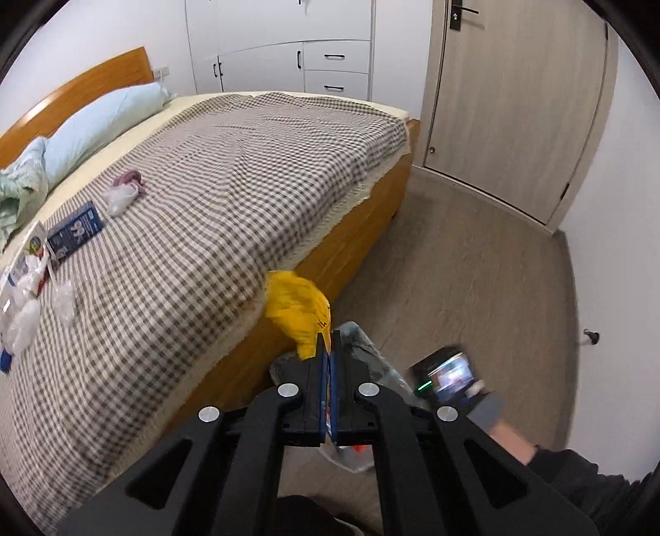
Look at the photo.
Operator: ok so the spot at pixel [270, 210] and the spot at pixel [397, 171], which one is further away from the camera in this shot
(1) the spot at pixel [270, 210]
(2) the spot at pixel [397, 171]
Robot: 2
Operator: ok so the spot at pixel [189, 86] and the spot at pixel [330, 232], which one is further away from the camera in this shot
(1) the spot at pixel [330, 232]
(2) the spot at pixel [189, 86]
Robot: 2
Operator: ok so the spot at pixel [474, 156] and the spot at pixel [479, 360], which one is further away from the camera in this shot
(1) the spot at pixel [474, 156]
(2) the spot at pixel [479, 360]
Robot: 1
